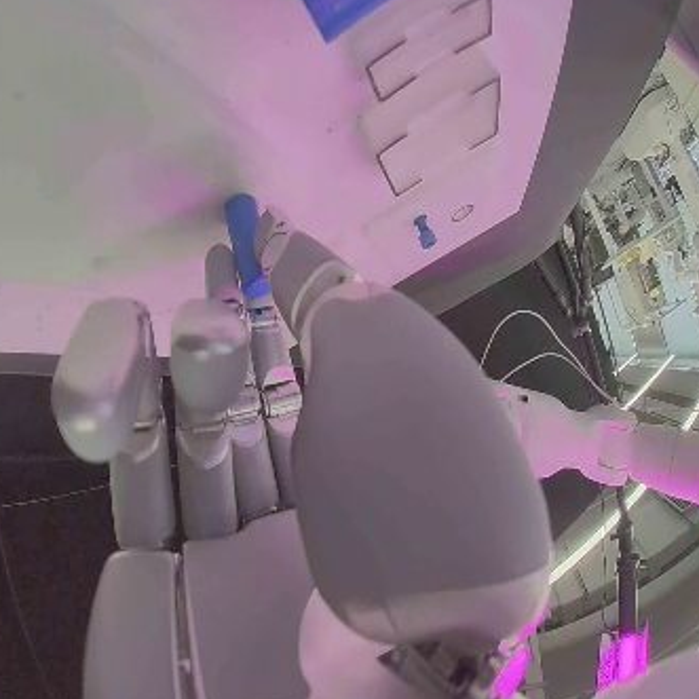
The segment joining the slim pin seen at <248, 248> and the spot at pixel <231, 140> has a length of 0.04 m.
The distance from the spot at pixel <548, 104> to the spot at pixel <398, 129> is 0.14 m.
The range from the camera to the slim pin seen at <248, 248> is 0.12 m.
